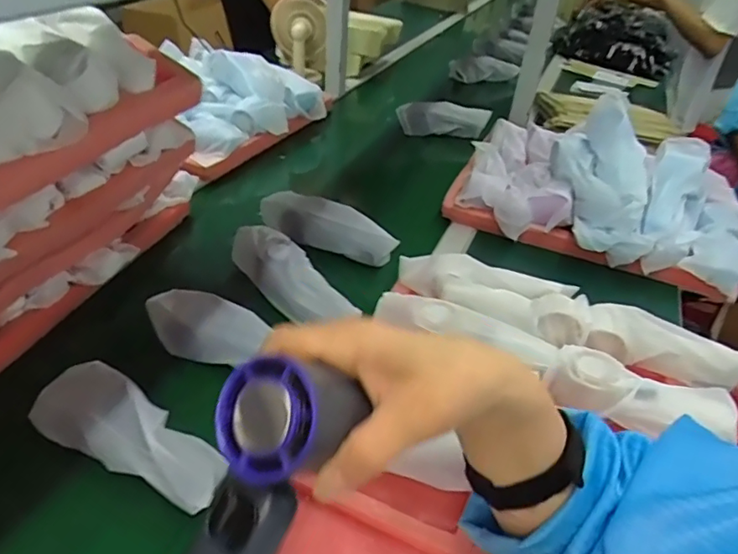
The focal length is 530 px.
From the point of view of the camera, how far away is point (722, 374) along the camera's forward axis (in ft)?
1.760

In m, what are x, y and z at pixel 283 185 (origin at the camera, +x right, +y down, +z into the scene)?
(-0.166, -0.179, 1.033)

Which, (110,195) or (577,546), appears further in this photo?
(110,195)

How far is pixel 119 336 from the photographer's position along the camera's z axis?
0.681 metres

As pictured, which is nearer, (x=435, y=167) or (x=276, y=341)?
(x=276, y=341)

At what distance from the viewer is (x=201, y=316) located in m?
0.556

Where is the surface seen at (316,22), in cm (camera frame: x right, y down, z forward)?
(-11.7, -57.0, 118.5)

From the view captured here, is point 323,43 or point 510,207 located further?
point 323,43

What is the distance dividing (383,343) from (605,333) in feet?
1.292

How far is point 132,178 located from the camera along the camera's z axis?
0.606m

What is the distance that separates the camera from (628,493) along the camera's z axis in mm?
313

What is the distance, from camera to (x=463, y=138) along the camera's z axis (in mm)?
1119

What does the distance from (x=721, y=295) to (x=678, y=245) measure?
9.0 centimetres

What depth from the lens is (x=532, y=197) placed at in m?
0.786

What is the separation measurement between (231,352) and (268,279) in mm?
123

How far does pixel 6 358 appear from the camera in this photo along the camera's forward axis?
0.556 meters

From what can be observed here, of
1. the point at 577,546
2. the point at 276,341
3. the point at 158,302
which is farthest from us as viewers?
the point at 158,302

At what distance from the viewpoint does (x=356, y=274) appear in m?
0.761

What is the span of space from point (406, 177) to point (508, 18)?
1.120 m

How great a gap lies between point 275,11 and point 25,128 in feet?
2.930

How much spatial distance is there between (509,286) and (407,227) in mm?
875

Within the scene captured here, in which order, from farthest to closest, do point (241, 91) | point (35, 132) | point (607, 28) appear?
1. point (607, 28)
2. point (241, 91)
3. point (35, 132)

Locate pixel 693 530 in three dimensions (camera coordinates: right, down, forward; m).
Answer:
(0.172, 0.134, 0.279)
